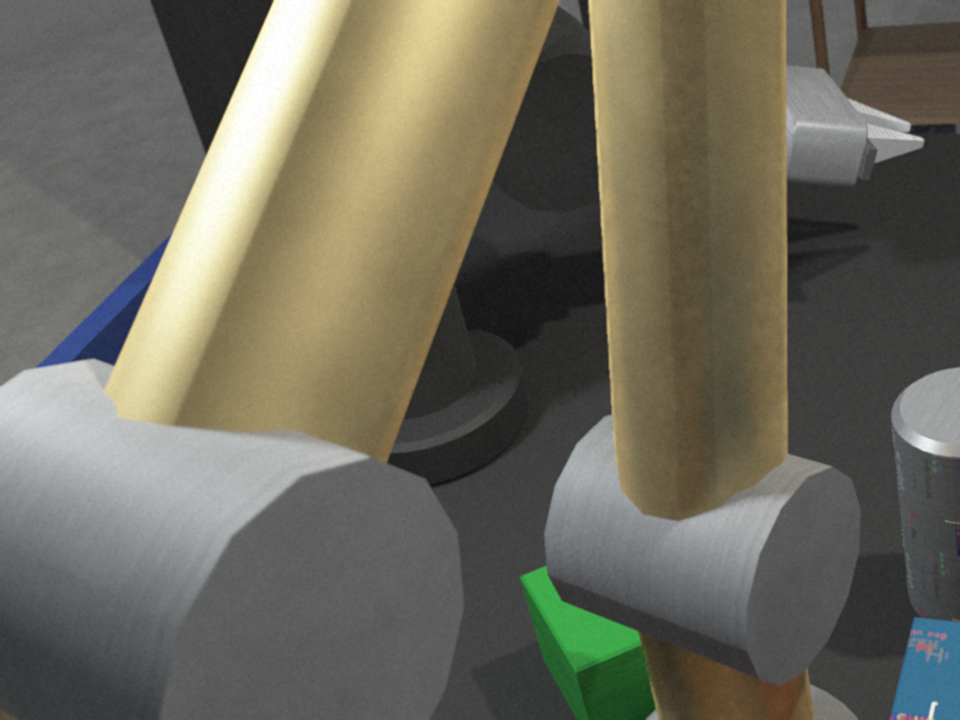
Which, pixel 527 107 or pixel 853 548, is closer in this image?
pixel 853 548

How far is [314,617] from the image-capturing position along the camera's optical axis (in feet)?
1.03

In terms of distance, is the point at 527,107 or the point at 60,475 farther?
the point at 527,107

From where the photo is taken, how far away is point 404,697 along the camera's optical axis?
342 mm

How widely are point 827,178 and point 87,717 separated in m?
0.72

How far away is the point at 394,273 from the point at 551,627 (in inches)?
17.10

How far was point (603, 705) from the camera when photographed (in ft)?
2.43

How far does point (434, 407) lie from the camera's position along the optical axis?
0.96 m

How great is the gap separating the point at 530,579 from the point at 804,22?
239.6 centimetres

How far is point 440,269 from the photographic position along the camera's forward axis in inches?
14.14

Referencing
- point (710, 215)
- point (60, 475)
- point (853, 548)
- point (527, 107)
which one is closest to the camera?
point (60, 475)

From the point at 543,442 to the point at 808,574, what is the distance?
39.2 centimetres

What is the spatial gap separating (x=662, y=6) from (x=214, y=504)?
267 mm

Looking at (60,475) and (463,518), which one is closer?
(60,475)

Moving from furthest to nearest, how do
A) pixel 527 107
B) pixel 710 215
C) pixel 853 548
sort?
pixel 527 107
pixel 853 548
pixel 710 215

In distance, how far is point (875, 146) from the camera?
0.96m

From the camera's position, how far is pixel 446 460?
0.95m

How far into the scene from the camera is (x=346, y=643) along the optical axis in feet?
1.06

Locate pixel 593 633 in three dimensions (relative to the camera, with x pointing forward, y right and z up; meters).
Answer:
(0.741, 0.054, -0.129)

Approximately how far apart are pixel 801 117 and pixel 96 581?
0.71 m

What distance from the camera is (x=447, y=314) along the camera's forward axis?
3.097 ft

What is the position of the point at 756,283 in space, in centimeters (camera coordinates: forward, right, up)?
(54.4, 9.6, 2.7)

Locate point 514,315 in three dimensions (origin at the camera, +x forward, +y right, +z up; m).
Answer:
(1.099, 0.024, 0.031)
